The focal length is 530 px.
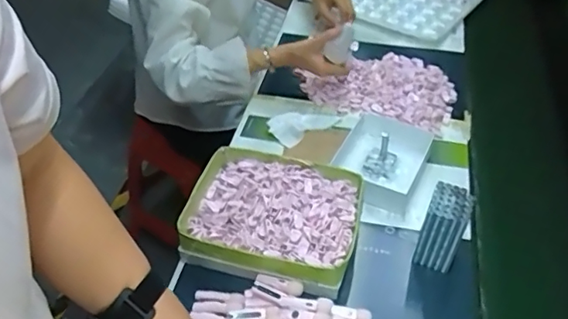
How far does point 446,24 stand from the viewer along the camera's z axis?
1.195 m

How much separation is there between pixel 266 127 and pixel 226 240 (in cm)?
29.0

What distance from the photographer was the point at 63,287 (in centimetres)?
47.3

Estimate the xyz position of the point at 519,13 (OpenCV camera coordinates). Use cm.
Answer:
(52.8, -32.7, 118.6)

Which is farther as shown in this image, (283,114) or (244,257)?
(283,114)

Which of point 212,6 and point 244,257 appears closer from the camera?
point 244,257

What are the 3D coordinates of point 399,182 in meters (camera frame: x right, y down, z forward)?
(0.181, 0.036, 0.826)

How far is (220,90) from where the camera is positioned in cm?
100.2

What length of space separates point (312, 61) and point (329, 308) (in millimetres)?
479

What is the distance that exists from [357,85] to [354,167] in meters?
0.234

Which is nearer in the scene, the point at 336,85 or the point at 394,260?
the point at 394,260

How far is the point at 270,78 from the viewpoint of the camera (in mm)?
1048

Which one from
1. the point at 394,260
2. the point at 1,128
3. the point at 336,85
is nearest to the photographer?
the point at 1,128

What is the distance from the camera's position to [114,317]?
461mm

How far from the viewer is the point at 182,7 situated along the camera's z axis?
945mm

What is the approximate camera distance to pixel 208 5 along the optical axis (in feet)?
3.263

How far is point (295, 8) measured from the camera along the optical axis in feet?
4.241

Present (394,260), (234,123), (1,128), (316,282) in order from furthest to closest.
(234,123), (394,260), (316,282), (1,128)

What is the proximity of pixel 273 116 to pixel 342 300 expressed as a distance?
1.305ft

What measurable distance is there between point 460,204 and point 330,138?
302 mm

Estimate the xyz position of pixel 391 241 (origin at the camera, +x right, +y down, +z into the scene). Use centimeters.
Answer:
(15.7, 11.9, 77.1)

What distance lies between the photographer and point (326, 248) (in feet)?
2.311

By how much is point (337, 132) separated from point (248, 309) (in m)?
0.378
